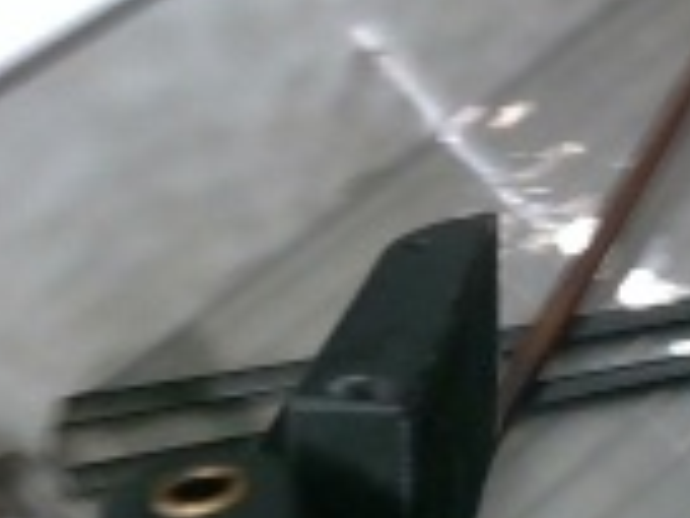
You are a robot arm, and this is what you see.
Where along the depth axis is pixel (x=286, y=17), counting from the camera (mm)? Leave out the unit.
205

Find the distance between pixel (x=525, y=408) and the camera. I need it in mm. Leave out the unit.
207

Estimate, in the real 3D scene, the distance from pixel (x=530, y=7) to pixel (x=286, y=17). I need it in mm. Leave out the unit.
60

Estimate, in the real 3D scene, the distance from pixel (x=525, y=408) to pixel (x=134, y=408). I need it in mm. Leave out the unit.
74

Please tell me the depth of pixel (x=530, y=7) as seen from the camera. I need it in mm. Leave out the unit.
236

